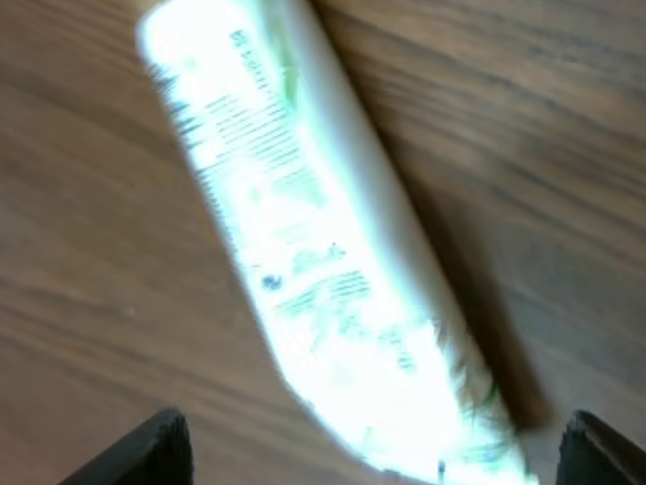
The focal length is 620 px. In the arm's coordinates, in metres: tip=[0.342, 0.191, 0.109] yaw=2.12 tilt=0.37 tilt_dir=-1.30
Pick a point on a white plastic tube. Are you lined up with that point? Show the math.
White plastic tube: at (353, 304)
Spot straight below the gripper: (500, 219)
Offset right in the picture ≈ -0.037 m
Offset up in the picture ≈ -0.020 m
Picture right, in the arm's axes = (cos(yaw), sin(yaw)) = (cos(2.12), sin(2.12)) = (-0.522, 0.853)
Picture up, in the arm's axes = (-sin(yaw), cos(yaw)) = (-0.853, -0.522)
Move = offset right × picture right + offset up × picture up = -0.037 × (-0.522, 0.853) + (-0.020) × (-0.853, -0.522) = (0.036, -0.021) m
Goal = tip + move = (0.342, 0.191) + (0.036, -0.021) = (0.378, 0.170) m
Distance to move = √(0.036² + (-0.021)²) = 0.042 m
Lined up (within 0.02 m)? 0.042 ≥ 0.02, so no
